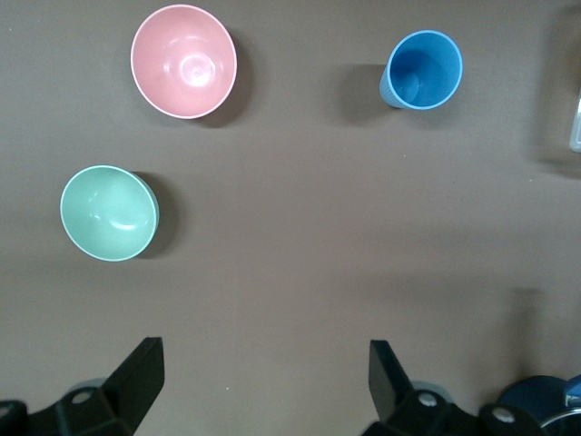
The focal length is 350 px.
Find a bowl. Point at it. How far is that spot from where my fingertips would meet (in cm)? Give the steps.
Where the fingertips would meet: pixel (269, 347), depth ≈ 16.4 cm
Bowl: pixel (184, 64), depth ≈ 48.1 cm
Ahead = object depth - fingertip depth = 48.1 - 16.4 = 31.7 cm
Right of the fingertips ≈ -13.8 cm
Down from the fingertips ≈ -27.4 cm
Straight-line distance = sqrt(ahead^2 + right^2 + down^2) = sqrt(31.7^2 + (-13.8)^2 + (-27.4)^2) = 44.1 cm
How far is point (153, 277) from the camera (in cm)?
56.0
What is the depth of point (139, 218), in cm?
53.5
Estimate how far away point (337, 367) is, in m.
0.582
